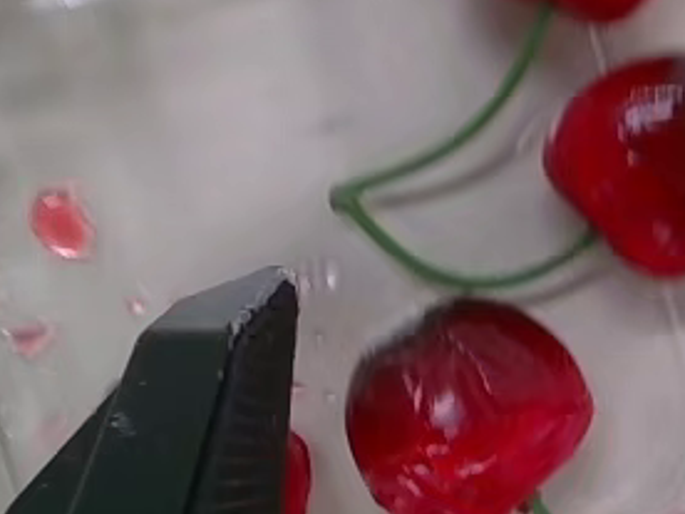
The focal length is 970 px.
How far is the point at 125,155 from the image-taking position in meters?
0.146

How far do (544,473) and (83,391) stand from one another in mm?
69

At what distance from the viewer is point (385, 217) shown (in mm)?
145

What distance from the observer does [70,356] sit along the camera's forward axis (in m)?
0.148

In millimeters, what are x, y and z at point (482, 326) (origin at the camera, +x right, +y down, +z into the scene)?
(20, 10, 136)

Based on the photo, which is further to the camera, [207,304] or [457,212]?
[457,212]

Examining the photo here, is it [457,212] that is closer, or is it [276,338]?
[276,338]

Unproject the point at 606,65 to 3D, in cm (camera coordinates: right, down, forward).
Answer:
(4.0, -2.9, 14.3)

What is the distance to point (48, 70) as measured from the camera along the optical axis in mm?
146

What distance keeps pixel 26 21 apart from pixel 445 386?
0.267 feet

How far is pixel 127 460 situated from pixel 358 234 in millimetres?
81

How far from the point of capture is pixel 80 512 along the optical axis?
6.6 centimetres

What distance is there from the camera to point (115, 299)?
147 mm

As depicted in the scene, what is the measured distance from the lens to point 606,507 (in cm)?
14.4

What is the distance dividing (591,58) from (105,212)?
76 millimetres

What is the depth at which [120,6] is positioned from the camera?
0.477 ft

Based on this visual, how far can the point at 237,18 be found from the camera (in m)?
0.145

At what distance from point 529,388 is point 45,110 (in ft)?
0.266

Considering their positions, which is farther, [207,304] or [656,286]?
[656,286]

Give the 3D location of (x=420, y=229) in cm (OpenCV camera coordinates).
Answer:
(1.2, -0.4, 14.5)

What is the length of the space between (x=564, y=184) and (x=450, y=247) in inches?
0.77
